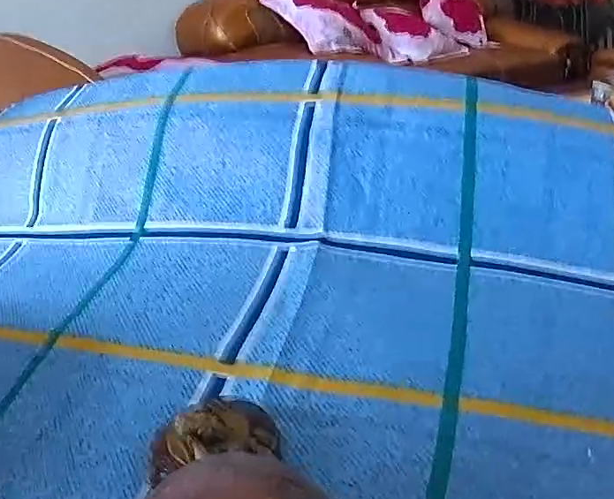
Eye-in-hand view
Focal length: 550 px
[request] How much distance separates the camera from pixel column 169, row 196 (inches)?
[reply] 10.5
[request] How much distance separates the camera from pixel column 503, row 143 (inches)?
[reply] 9.4
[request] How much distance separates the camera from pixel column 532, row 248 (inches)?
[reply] 8.8
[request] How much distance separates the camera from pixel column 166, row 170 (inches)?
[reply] 10.7
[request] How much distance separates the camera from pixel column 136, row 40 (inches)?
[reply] 86.3
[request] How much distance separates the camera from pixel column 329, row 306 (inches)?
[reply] 8.2
